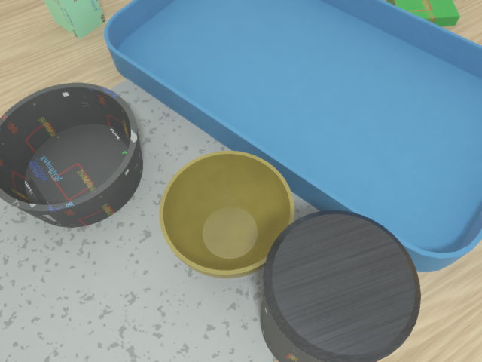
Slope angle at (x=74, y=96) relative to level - 83°
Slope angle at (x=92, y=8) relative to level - 90°
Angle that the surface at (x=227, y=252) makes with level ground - 0°
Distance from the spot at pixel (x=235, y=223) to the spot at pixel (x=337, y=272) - 13.7 cm
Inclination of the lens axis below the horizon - 62°
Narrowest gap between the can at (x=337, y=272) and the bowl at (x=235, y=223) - 0.5 cm
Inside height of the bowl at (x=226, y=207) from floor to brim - 4.5 cm
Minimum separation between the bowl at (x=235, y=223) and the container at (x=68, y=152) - 3.6 cm
